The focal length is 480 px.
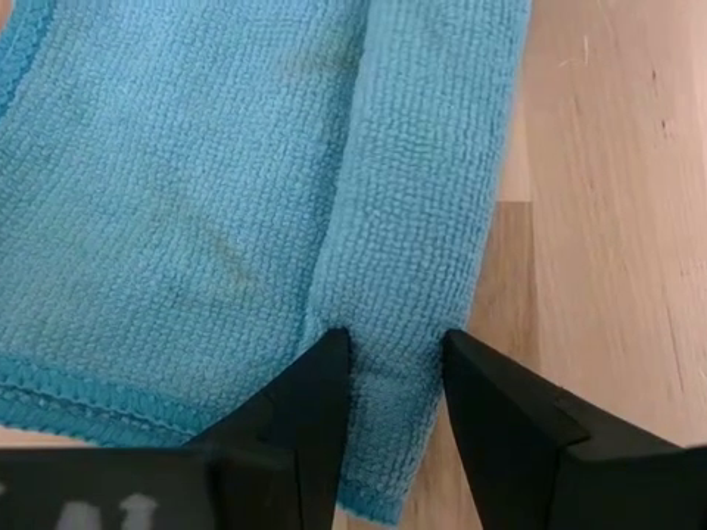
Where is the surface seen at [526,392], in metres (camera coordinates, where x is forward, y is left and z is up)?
(0.073, -0.027, -0.020)

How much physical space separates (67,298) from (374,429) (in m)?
0.074

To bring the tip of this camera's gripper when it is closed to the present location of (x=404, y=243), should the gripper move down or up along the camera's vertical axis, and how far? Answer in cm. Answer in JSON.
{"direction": "up", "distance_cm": 2.5}

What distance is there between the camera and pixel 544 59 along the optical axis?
0.383 feet

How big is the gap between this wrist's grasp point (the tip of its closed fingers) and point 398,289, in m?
0.018

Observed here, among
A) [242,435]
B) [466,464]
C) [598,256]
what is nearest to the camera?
[242,435]

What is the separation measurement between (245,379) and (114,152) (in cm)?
6.3

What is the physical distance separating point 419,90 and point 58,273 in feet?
0.299

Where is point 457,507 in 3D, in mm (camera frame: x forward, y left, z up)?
(104, -23, -53)

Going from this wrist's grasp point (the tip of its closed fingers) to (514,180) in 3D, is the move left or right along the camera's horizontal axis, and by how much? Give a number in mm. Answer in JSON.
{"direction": "right", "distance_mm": 30}

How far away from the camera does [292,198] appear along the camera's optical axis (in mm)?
111

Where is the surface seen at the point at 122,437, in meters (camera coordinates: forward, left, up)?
(0.103, 0.050, -0.038)

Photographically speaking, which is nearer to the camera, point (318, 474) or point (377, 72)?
point (318, 474)

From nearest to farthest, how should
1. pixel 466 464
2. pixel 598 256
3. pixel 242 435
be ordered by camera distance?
1. pixel 242 435
2. pixel 466 464
3. pixel 598 256

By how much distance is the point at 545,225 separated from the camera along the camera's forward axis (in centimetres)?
11.3

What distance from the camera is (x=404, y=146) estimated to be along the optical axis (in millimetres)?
105

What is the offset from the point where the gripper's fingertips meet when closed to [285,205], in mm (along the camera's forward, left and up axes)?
(1, 25, 34)

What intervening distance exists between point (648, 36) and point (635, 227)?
0.047 meters

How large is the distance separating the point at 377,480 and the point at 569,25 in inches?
4.56

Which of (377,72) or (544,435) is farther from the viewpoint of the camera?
(377,72)

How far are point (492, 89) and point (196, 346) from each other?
87 mm

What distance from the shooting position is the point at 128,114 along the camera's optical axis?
11.6 cm

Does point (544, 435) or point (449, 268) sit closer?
point (544, 435)

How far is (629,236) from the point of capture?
0.367ft

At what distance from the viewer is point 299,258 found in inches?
4.28

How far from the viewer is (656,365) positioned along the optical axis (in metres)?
0.109

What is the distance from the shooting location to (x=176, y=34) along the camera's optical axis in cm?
11.9
